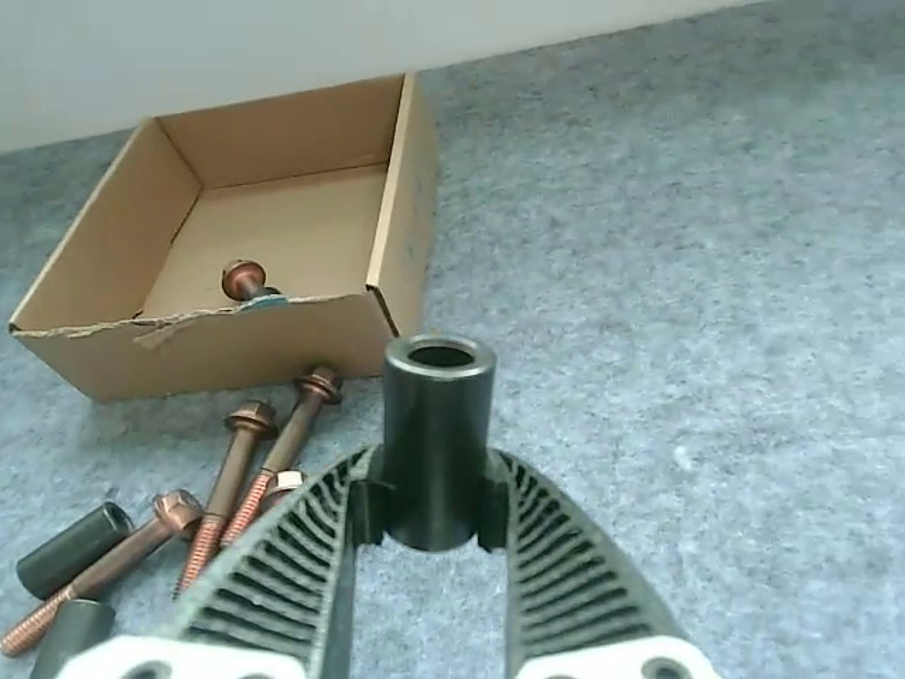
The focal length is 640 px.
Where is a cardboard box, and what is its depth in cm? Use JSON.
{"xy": [313, 184], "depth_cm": 35.9}
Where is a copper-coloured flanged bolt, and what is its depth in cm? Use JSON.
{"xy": [177, 509], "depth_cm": 22.2}
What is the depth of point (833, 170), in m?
0.281
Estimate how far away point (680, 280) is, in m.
0.260
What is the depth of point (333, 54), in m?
0.419
